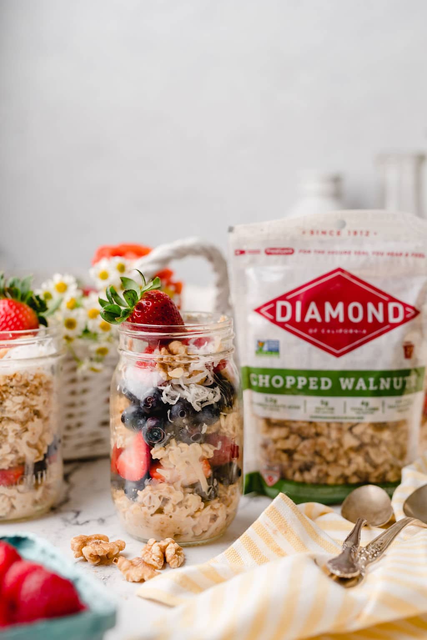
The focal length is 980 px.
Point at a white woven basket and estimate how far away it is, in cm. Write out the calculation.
Position in the image: (98, 386)
Edges: (63, 453), (205, 244)
Size in pixels = sqrt((205 - 63)^2 + (453 - 244)^2) = 253 px
True size: about 18.0 cm
Depth = focal length * true size / size in pixels = 980 * 18.0 / 253 = 69.7 cm
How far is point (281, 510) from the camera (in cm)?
56.8
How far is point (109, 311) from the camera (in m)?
0.565
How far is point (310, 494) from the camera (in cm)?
65.0
